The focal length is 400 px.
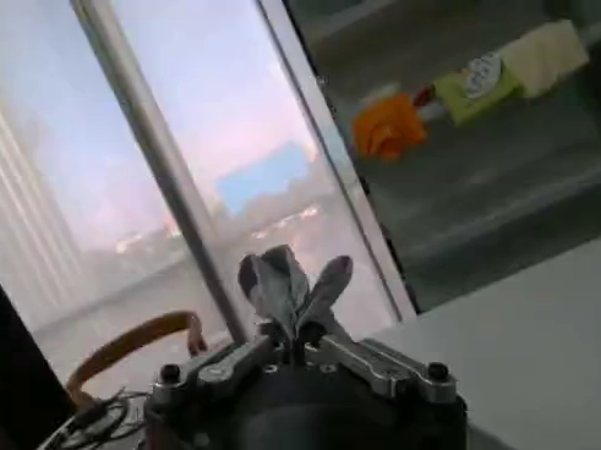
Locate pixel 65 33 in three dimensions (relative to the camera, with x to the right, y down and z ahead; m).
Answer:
(-1.027, -0.837, 1.662)

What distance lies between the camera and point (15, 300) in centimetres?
180.6

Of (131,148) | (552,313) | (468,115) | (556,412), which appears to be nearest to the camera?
(556,412)

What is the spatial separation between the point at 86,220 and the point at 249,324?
2.947ft

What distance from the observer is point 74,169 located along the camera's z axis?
174.9 cm

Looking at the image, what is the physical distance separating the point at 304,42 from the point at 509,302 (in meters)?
0.75

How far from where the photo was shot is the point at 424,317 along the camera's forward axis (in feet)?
2.18

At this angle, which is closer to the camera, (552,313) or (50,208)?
(552,313)

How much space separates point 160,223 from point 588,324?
1.64 m

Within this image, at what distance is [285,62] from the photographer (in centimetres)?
165.0

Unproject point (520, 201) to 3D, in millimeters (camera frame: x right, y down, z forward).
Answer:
(628, -69, 1219)

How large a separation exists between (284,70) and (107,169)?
0.90 meters

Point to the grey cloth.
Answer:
[288,287]

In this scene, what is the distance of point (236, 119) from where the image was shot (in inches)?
67.88

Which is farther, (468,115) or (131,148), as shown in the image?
(131,148)

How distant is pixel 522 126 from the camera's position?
1.54 meters

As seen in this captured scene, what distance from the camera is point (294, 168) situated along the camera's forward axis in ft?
5.74

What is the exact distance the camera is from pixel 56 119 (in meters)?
1.71
